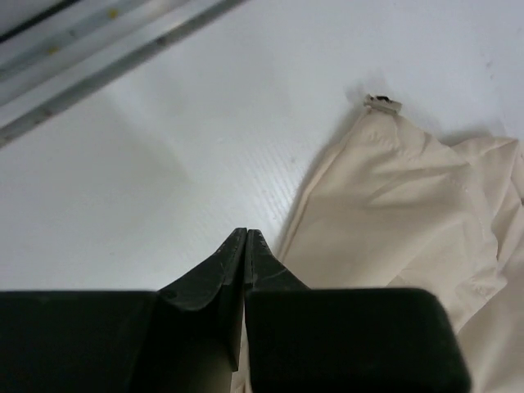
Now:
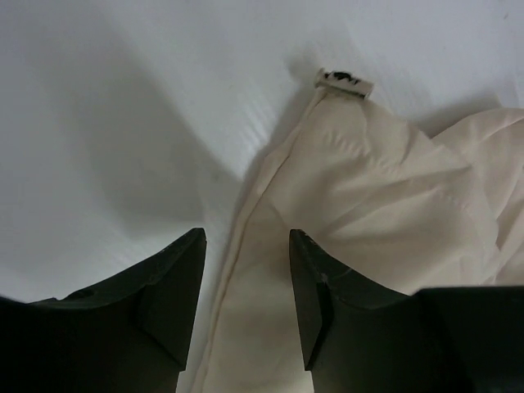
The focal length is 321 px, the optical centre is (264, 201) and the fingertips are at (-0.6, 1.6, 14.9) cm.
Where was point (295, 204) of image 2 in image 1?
[346, 180]
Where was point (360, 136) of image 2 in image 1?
[393, 136]
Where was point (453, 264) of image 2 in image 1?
[457, 225]
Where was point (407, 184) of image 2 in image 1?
[424, 171]
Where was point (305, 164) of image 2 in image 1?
[354, 155]
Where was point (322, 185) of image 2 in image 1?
[366, 168]
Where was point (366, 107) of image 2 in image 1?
[397, 119]
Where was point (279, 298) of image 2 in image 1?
[333, 244]
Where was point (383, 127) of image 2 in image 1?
[408, 131]
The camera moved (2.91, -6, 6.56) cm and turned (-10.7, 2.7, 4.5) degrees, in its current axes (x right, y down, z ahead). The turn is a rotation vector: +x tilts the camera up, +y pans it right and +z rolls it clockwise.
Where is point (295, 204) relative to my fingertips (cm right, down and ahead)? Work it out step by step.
Same point in image 1: (346, 180)
Lens distortion: small
Corrected for the turn = (346, 180) rotated by (10.7, -2.7, -4.5) degrees = (328, 113)
Disparity in y = 113 - 204 = -91 px
Pixels from centre = 113 - 201 = -88 px
Depth = (focal length * move down - pixels from centre * move ahead) / disparity = (321 * (-6) - (-88) * 6.56) / (-91) = (-1926 - (-577.28)) / (-91) = -1348.72 / (-91) = 14.8 cm
Right of the camera = (x - centre x) * depth / focal length = (295 - 264) * 14.8 / 321 = 1.4 cm
Down from the camera = (y - centre y) * depth / focal length = (204 - 201) * 14.8 / 321 = 0.1 cm
Offset = (right, down, depth) - fingertips = (1.4, 0.1, 14.8) - (-0.6, 1.6, 14.9) = (2.0, -1.5, -0.1) cm
If I closed now, would that point be between the fingertips? maybe
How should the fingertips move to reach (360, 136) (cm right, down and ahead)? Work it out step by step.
Same point in image 1: (393, 136)
Lens distortion: small
Corrected for the turn = (393, 136) rotated by (10.7, -2.7, -4.5) degrees = (375, 62)
Disparity in y = 62 - 136 = -74 px
Pixels from centre = 62 - 201 = -139 px
Depth = (focal length * move down - pixels from centre * move ahead) / disparity = (321 * (-6) - (-139) * 6.56) / (-74) = (-1926 - (-911.84)) / (-74) = -1014.16 / (-74) = 13.7 cm
Right of the camera = (x - centre x) * depth / focal length = (360 - 264) * 13.7 / 321 = 4.1 cm
Down from the camera = (y - centre y) * depth / focal length = (136 - 201) * 13.7 / 321 = -2.8 cm
Offset = (right, down, depth) - fingertips = (4.1, -2.8, 13.7) - (-0.6, 1.6, 14.9) = (4.7, -4.4, -1.2) cm
If I closed now, would that point be between the fingertips? no
